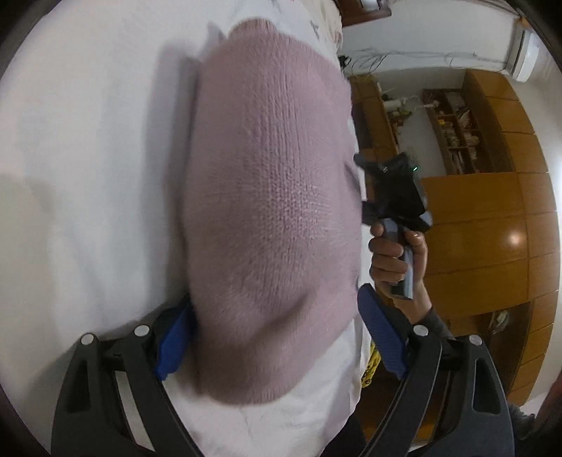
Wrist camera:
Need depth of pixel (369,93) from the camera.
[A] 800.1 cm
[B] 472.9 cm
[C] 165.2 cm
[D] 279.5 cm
[C] 165.2 cm

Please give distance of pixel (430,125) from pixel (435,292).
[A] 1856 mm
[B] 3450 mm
[A] 1856 mm

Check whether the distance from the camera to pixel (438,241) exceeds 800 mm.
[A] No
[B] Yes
[B] Yes

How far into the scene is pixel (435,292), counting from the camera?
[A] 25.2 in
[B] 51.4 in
[B] 51.4 in

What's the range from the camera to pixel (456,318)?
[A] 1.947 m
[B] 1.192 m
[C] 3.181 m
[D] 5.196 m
[B] 1.192 m

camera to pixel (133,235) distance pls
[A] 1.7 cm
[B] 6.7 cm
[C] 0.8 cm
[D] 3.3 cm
[B] 6.7 cm

